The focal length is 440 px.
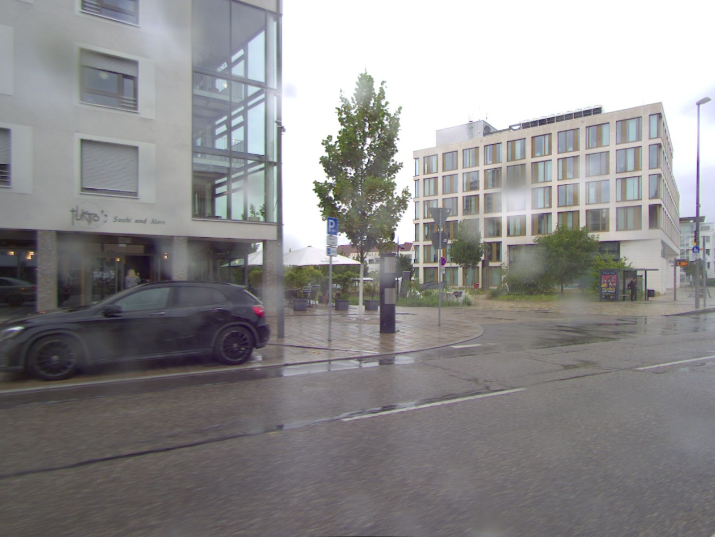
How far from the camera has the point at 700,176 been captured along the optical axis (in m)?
22.9

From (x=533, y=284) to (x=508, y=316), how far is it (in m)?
25.1

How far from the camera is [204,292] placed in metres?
7.99

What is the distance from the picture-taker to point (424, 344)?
10.0 m

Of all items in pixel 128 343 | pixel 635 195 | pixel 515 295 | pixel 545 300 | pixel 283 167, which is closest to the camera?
pixel 128 343

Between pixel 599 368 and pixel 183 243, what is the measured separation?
14.7m

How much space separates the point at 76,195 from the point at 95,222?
3.30ft

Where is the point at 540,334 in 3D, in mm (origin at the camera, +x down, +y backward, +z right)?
(1781, -12172, 5129)

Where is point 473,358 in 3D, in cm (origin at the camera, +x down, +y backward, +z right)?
(169, -855, 227)

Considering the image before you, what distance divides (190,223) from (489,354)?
12.7m

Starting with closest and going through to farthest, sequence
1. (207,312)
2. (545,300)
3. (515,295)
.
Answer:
1. (207,312)
2. (545,300)
3. (515,295)

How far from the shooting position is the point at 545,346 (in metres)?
10.00

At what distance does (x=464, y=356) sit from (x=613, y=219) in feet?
170

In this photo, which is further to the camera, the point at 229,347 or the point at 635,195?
the point at 635,195

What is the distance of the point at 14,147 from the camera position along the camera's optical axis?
47.5ft

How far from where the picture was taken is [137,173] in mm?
16230

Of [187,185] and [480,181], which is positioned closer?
[187,185]

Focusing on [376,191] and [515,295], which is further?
[515,295]

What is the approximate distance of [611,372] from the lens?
724cm

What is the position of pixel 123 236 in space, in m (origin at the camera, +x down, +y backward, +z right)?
(-1.20, -17.24, -9.06)

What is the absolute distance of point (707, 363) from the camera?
7943mm

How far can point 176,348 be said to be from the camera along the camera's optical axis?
7.77 meters

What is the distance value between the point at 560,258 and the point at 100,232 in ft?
101
